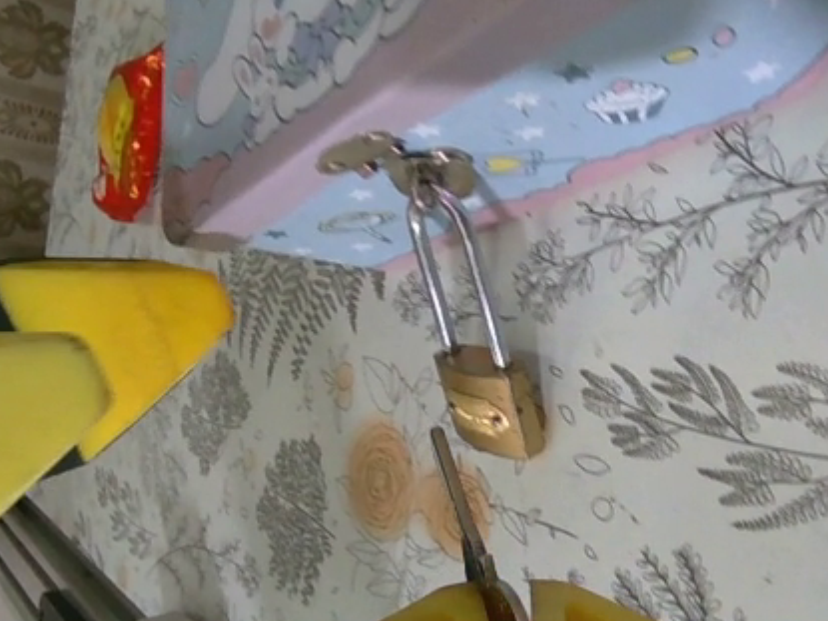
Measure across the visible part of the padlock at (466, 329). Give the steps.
Real span ~ 7.4 cm
Edge pixels: (415, 185), (512, 458)
Span in pixels = sqrt((512 - 415)**2 + (458 - 185)**2) = 290 px
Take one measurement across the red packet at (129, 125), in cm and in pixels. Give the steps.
Real span ~ 9.5 cm
Edge pixels: (121, 221), (136, 57)
Span in pixels = sqrt((136 - 121)**2 + (221 - 57)**2) = 165 px
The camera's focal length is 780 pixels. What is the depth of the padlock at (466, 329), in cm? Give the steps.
Distance from the camera = focal length * real span / span in pixels = 780 * 7.4 / 290 = 19.9 cm
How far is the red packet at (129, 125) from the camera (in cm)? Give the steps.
Distance from the camera = focal length * real span / span in pixels = 780 * 9.5 / 165 = 44.9 cm
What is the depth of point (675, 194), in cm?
18.6
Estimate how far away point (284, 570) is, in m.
0.305
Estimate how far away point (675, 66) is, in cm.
14.7
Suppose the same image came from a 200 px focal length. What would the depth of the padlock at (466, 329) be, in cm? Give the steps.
Distance from the camera = focal length * real span / span in pixels = 200 * 7.4 / 290 = 5.1 cm
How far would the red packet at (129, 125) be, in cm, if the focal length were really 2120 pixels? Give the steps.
Distance from the camera = focal length * real span / span in pixels = 2120 * 9.5 / 165 = 122.1 cm
